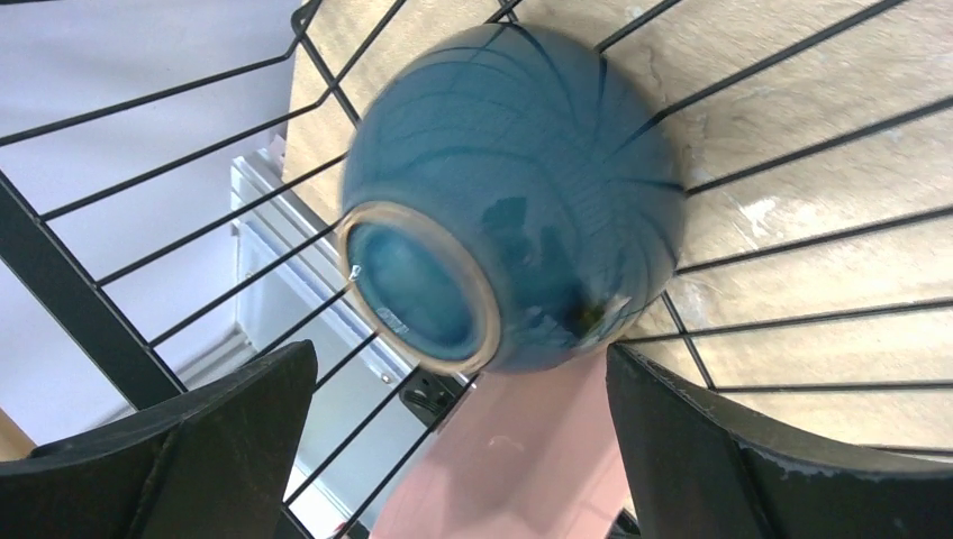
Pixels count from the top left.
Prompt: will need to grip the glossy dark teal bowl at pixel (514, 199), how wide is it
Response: 10.8 centimetres

